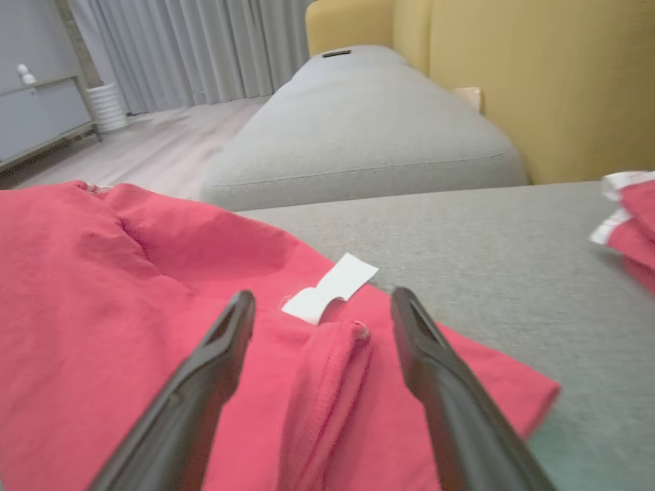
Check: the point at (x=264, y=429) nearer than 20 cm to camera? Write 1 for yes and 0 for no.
1

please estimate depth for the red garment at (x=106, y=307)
17.4 cm

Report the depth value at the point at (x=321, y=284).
20.8 cm

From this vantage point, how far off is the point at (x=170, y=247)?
22.2 cm

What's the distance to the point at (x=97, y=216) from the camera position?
21.5 cm

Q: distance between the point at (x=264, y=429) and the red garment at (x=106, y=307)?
11.0 cm

